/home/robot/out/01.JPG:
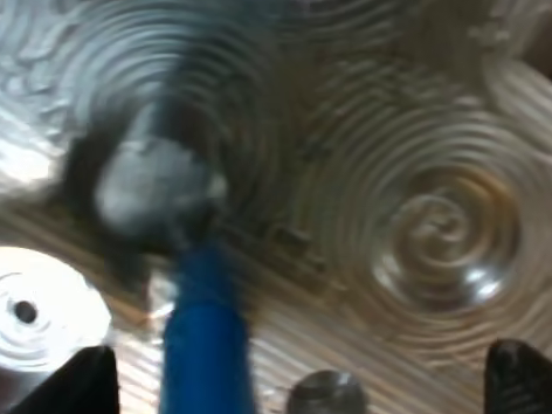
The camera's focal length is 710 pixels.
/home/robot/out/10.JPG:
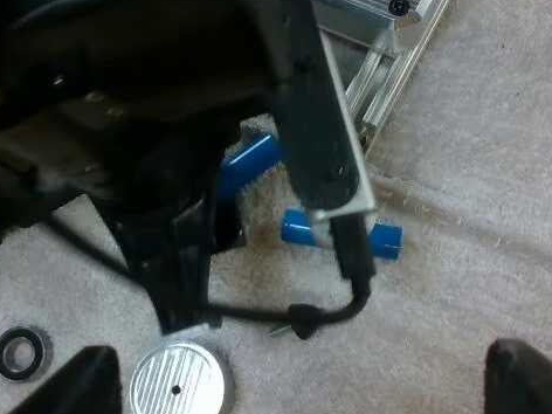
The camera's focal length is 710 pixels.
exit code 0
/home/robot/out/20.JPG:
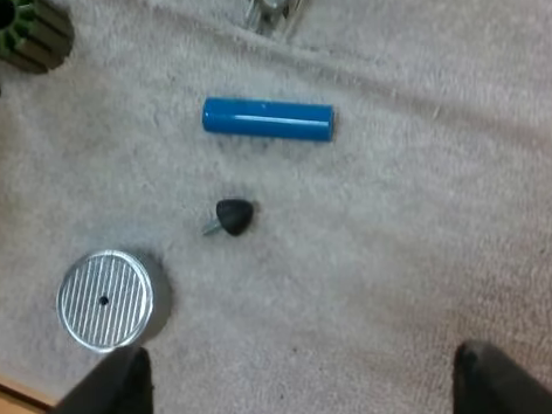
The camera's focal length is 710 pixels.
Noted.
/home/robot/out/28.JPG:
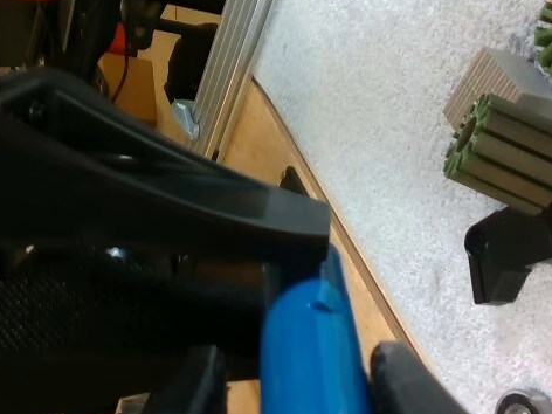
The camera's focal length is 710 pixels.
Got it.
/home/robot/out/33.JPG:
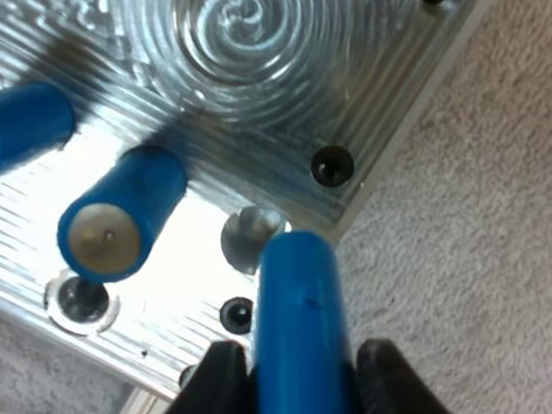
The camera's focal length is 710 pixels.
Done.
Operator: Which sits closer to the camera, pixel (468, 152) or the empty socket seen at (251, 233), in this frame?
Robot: The empty socket seen at (251, 233).
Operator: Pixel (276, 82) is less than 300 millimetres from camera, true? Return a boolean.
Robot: True
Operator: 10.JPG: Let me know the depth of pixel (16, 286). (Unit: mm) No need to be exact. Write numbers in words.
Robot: Four hundred twenty millimetres.
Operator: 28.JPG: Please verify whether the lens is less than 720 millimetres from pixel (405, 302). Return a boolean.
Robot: True
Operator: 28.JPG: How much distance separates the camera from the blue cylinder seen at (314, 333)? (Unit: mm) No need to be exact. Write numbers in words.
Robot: One hundred fifteen millimetres.
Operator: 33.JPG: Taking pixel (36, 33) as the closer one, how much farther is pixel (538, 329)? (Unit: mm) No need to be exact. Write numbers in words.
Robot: Eighty millimetres.
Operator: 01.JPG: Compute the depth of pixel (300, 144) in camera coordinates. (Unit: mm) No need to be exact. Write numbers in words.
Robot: One hundred forty-one millimetres.
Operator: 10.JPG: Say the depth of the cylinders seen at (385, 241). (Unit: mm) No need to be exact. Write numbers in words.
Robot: Three hundred eighty millimetres.
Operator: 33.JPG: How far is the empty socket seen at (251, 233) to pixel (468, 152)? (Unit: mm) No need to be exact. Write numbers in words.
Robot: Eighty-nine millimetres.
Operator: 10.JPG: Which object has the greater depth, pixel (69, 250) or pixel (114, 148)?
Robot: Pixel (69, 250).
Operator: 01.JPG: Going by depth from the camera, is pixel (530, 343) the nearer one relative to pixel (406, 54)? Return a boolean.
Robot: False
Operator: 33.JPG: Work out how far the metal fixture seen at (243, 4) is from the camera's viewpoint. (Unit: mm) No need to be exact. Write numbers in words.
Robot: One hundred sixty-six millimetres.
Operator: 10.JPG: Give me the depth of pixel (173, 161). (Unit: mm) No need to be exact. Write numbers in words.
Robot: Two hundred sixty-five millimetres.
